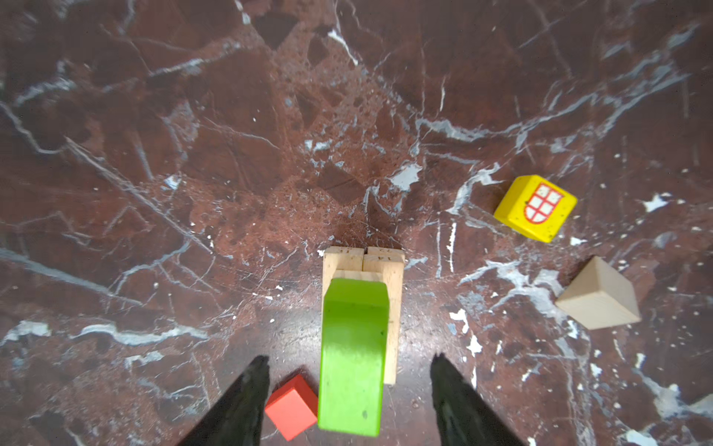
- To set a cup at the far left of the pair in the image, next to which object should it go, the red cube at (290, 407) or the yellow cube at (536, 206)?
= the red cube
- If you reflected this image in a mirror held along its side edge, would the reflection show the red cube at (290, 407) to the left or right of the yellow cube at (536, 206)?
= right
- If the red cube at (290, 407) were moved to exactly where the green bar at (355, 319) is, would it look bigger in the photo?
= yes
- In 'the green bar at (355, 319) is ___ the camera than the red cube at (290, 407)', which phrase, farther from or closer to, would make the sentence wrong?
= farther from
